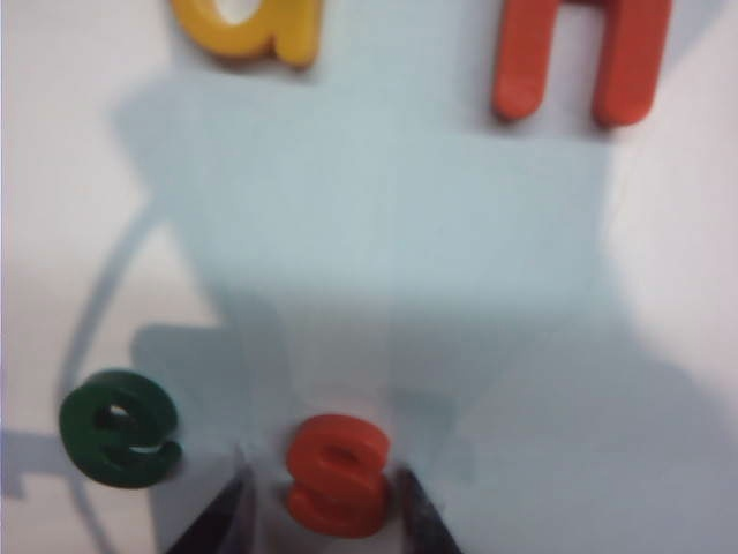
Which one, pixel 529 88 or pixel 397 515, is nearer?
pixel 529 88

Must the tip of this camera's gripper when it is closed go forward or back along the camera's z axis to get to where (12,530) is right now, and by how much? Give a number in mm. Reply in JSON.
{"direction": "forward", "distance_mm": 25}

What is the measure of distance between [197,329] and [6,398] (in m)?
0.047

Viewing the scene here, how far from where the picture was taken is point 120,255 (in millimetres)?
96

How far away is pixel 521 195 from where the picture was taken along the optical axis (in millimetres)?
84

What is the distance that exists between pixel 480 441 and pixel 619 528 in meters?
0.031

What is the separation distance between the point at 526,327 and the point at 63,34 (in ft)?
0.298

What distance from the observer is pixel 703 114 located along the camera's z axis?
7.7 centimetres

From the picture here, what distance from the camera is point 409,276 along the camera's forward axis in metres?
0.090

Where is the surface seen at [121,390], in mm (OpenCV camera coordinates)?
(-49, 22, 101)

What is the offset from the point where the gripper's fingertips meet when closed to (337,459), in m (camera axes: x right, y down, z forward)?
(0.002, -0.002, 0.004)

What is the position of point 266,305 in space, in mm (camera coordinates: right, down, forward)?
(-20, 5, 95)

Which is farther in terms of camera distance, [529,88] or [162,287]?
[162,287]

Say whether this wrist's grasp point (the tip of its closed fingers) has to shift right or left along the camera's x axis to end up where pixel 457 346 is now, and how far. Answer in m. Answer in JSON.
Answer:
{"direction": "right", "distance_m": 0.023}

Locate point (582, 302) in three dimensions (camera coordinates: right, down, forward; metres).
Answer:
(0.035, 0.005, 0.088)

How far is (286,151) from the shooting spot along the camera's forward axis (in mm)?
87

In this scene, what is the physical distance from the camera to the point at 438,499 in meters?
0.103

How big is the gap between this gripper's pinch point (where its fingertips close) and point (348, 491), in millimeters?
6

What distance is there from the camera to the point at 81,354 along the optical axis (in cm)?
10.4

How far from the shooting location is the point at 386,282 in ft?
0.299

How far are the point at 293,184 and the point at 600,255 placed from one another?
0.169 ft

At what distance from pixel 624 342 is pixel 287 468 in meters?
0.065

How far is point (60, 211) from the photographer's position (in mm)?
95

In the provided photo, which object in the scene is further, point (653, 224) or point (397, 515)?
point (397, 515)
